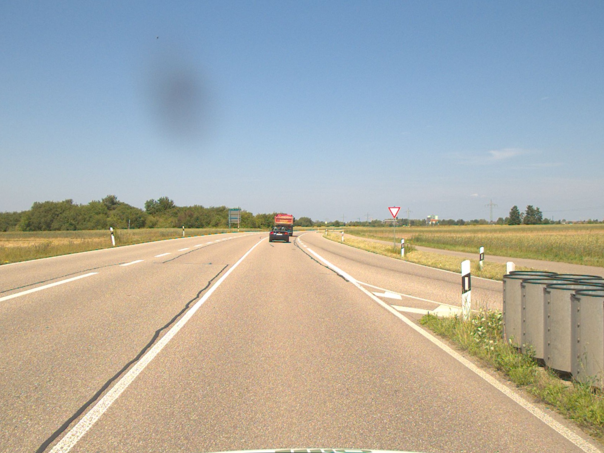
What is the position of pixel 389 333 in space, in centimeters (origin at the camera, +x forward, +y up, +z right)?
(884, -148, 127)

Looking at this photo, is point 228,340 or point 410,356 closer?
point 410,356

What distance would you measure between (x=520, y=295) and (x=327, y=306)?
477cm

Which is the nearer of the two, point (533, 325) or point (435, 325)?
point (533, 325)

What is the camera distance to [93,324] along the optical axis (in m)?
9.03

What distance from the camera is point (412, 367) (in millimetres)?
6712

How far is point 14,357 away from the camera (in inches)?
269

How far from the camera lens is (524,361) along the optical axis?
254 inches

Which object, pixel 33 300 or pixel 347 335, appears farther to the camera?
pixel 33 300

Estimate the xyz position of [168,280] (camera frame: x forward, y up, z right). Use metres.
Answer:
(16.00, -1.35, -3.52)

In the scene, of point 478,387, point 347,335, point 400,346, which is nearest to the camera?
point 478,387

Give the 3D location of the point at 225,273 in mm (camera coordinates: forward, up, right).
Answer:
(18303, -1355, -2310)

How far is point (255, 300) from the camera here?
482 inches

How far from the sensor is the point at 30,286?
46.7ft

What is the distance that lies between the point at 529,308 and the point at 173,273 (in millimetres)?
12808

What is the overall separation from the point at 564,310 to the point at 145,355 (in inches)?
180

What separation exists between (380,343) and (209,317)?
3.19 m

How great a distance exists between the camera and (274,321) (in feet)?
31.3

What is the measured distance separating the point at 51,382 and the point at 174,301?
5.96 metres

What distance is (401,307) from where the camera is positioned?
1176 centimetres

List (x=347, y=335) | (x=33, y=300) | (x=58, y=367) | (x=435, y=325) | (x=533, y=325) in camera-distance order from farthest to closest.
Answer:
(x=33, y=300) > (x=435, y=325) > (x=347, y=335) > (x=533, y=325) > (x=58, y=367)

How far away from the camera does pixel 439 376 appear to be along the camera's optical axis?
630 centimetres

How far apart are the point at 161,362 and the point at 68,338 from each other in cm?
205
